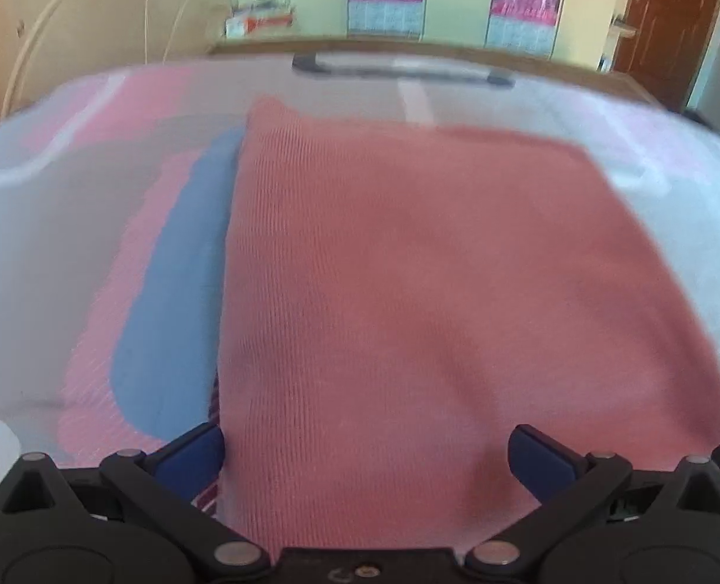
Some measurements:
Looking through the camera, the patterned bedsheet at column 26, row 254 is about 24.0 centimetres away.
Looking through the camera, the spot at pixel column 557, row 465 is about 9.8 centimetres away.
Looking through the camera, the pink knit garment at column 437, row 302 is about 15.4 centimetres away.
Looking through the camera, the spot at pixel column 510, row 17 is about 194.0 centimetres away.
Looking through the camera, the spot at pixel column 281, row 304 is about 13.9 centimetres away.
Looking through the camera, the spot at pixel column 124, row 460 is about 8.4 centimetres away.
